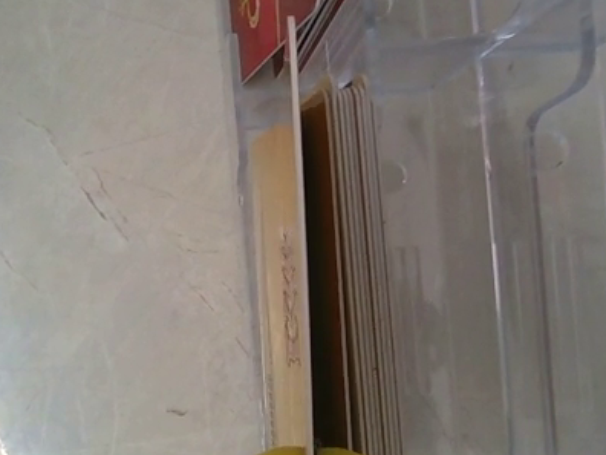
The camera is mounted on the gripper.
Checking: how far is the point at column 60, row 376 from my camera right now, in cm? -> Close to 15.2 cm.
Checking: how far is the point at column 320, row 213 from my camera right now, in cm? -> Close to 10.1 cm.
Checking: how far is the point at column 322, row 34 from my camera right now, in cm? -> Close to 11.6 cm.
